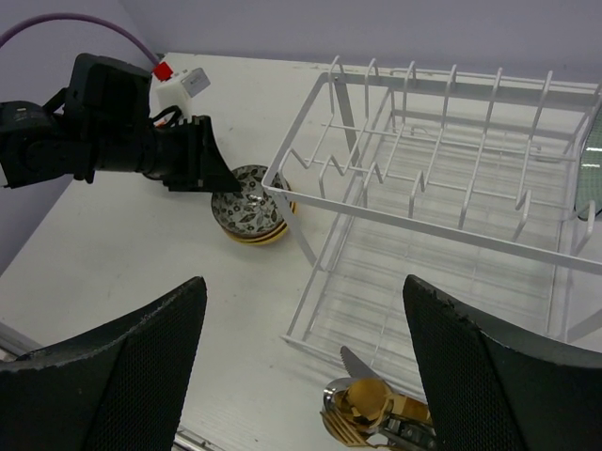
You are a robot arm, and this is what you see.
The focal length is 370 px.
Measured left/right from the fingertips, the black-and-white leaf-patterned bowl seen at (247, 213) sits 88 millimeters left.
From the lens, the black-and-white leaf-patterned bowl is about 541 millimeters away.
